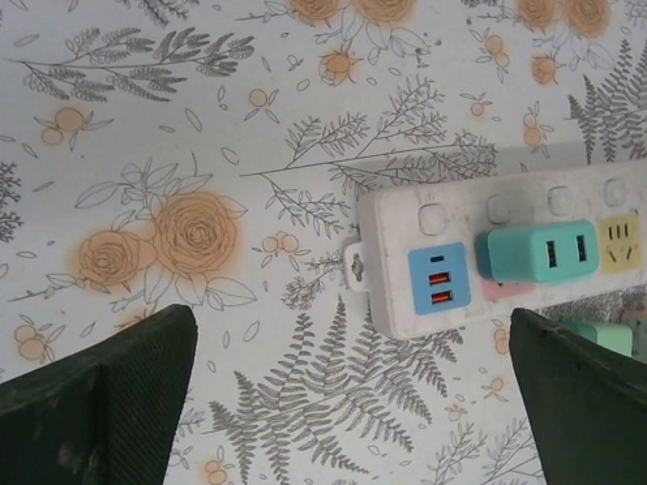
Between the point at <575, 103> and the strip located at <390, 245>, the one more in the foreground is the strip located at <390, 245>.
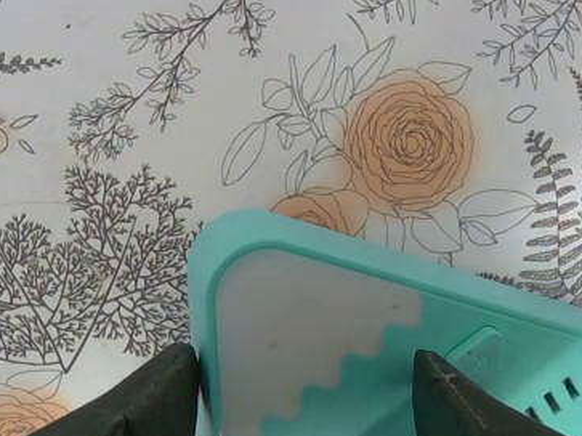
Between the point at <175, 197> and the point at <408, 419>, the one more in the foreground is the point at <408, 419>.
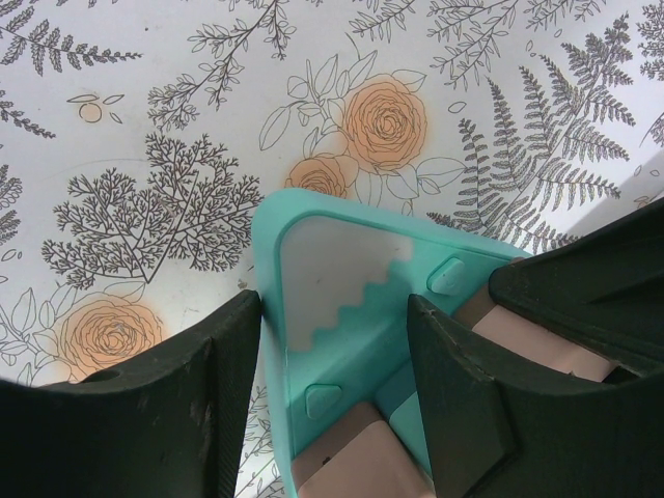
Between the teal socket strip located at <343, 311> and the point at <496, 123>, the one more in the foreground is the teal socket strip located at <343, 311>.
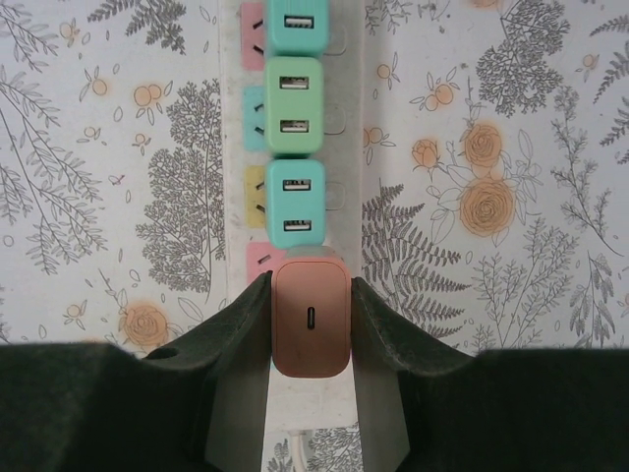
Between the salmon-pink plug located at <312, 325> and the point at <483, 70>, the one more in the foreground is the salmon-pink plug located at <312, 325>.
